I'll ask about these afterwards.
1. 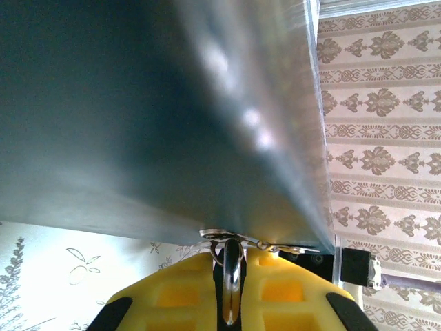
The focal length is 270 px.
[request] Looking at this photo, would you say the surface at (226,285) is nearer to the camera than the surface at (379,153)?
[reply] Yes
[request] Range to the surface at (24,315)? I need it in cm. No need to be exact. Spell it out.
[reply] Nine centimetres
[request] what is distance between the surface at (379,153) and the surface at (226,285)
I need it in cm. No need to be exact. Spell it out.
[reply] Sixty-eight centimetres
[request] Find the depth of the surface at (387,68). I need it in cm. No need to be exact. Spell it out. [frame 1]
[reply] Sixty-four centimetres
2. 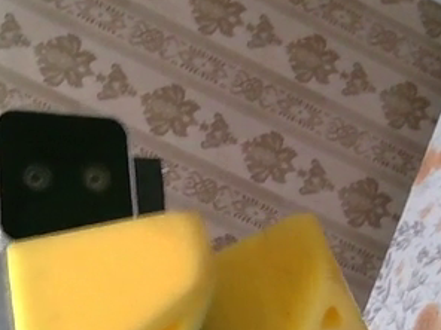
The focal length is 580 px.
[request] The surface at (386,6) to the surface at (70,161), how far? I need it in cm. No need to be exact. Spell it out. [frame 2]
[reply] Sixty-nine centimetres
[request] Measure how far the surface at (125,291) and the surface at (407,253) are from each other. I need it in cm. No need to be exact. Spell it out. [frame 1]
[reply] Seventy centimetres
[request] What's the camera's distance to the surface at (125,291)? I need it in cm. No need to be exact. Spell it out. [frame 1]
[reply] Seven centimetres
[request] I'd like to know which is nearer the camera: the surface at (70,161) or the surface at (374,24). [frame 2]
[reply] The surface at (70,161)
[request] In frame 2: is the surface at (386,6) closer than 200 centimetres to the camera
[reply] Yes
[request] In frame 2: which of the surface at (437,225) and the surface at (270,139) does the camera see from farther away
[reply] The surface at (270,139)
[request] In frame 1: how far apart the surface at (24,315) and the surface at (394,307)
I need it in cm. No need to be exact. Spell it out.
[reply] Seventy-three centimetres
